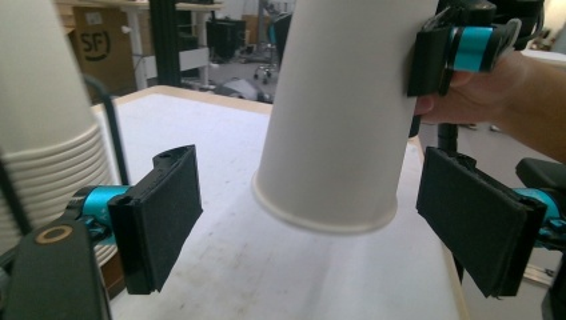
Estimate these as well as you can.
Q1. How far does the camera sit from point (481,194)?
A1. About 2.8 inches.

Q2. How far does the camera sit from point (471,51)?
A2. About 3.9 inches.

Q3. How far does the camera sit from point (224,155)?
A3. About 15.0 inches.

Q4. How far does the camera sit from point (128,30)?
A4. About 76.9 inches.

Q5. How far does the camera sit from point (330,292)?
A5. About 8.3 inches.

